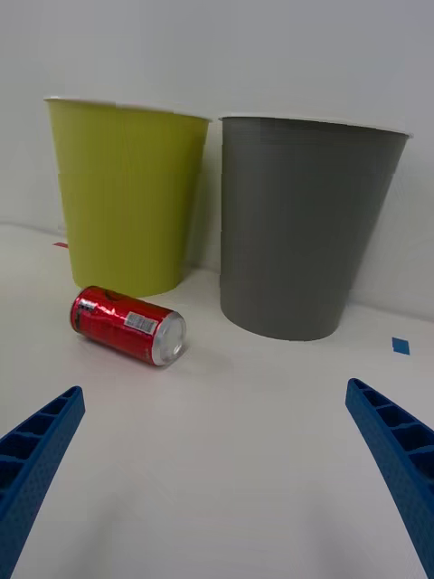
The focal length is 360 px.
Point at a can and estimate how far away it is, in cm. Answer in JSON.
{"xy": [153, 335], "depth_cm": 30.8}
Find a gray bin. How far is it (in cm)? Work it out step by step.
Location: (296, 220)
Opposite edges: (301, 339), (316, 121)
Apparent size = √((316 − 301)² + (339 − 121)²) = 219 px
Physical size ≈ 22.7 cm
Depth = focal length × physical size ÷ apparent size = 360 × 22.7 ÷ 219 = 37.3 cm
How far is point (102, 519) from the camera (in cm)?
19.6
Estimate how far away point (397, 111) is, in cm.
42.8
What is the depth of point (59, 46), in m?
0.536
